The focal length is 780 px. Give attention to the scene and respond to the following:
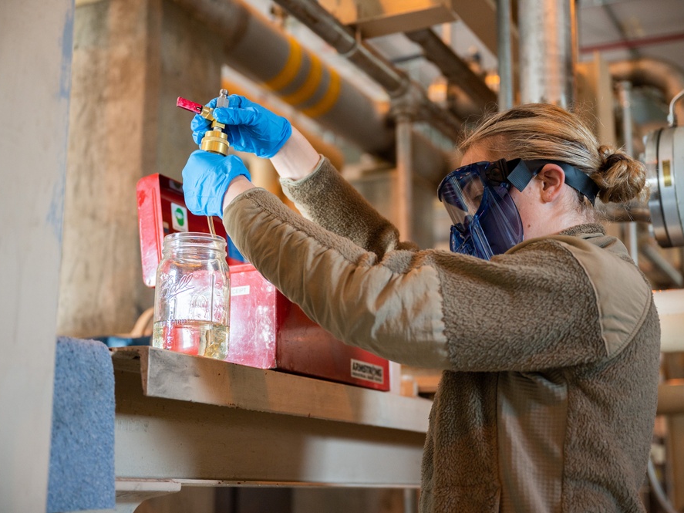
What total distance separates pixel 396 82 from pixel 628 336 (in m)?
2.67

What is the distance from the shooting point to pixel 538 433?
1061 millimetres

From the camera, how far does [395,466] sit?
1923 mm

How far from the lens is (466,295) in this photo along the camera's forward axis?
3.24 feet

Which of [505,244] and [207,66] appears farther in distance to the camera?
[207,66]

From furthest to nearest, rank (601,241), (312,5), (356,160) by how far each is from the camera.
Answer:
(356,160)
(312,5)
(601,241)

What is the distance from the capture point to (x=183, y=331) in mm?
1244

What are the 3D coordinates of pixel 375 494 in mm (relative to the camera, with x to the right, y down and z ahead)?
(113, 788, 2583)

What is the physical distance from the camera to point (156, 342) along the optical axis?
4.16 ft

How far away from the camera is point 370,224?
1.62 meters

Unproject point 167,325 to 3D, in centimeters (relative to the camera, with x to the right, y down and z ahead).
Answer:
(-28, 11, 126)

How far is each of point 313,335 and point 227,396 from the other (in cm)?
30

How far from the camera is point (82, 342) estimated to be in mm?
926

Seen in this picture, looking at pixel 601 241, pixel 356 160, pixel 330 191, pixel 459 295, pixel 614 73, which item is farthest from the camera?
pixel 356 160

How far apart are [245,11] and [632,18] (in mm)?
2457

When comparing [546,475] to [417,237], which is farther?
[417,237]

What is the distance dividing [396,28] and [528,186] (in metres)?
2.06

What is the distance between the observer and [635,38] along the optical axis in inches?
181

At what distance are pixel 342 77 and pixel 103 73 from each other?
4.20 feet

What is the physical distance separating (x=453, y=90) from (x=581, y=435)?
128 inches

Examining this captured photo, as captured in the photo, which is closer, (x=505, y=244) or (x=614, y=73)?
(x=505, y=244)

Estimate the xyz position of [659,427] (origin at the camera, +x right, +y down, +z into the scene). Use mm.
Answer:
(4800, 2586, 11713)

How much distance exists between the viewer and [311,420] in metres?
1.60
